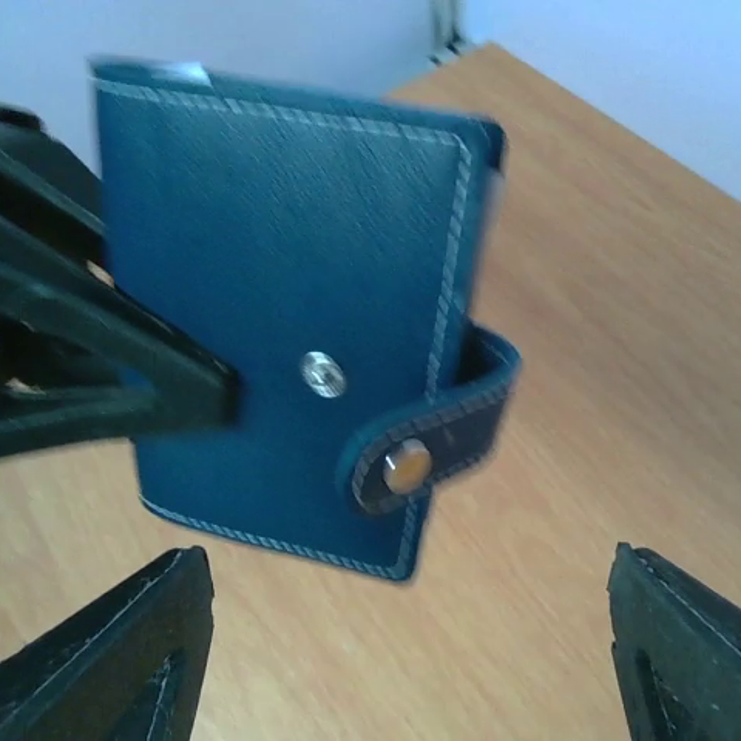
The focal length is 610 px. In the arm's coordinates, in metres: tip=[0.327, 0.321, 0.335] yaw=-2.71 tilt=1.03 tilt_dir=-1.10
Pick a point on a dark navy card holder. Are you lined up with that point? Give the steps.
Dark navy card holder: at (298, 227)
Going straight down, the gripper lands at: (447, 711)
Gap right in the picture ~ -0.019 m
Gap up in the picture ~ 0.057 m
Picture right, in the arm's axes = (cos(yaw), sin(yaw)) = (cos(-2.71), sin(-2.71)) = (-0.908, -0.418)
Picture up, in the arm's axes = (-sin(yaw), cos(yaw)) = (0.418, -0.908)
Move = gap right * picture right + gap up * picture up = -0.019 * (-0.908, -0.418) + 0.057 * (0.418, -0.908) = (0.041, -0.044) m
Target = tip + move = (0.327, 0.321) + (0.041, -0.044) = (0.368, 0.277) m
Distance to move = sqrt(0.041**2 + (-0.044)**2) = 0.060 m
Lined up (within 0.02 m)? 0.060 >= 0.02, so no
